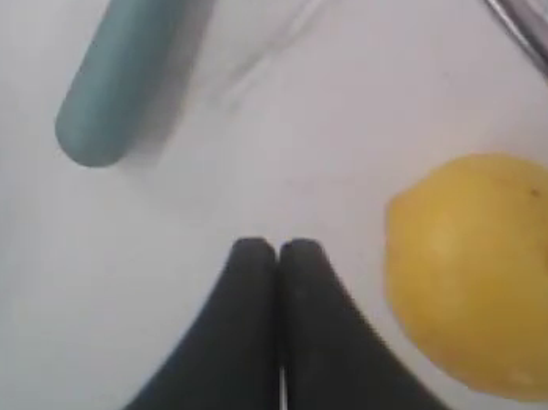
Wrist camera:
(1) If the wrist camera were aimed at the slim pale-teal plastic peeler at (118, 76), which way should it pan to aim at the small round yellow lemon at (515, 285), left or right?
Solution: right
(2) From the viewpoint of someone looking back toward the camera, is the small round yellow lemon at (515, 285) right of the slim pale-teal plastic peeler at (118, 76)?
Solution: no
